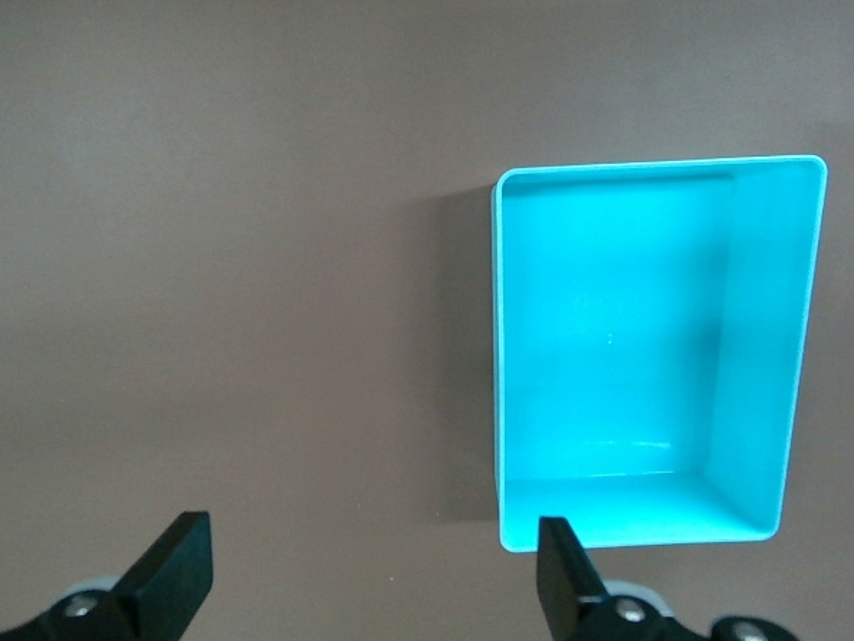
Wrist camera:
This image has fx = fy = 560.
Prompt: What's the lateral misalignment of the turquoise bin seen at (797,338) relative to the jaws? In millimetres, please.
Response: right 312 mm

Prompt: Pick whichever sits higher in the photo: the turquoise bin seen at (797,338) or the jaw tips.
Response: the turquoise bin seen at (797,338)

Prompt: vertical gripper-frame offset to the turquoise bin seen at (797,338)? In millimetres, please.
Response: up 18 mm

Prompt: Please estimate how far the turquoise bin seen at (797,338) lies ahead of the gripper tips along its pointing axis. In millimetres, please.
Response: 269 mm

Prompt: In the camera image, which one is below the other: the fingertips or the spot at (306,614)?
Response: the spot at (306,614)

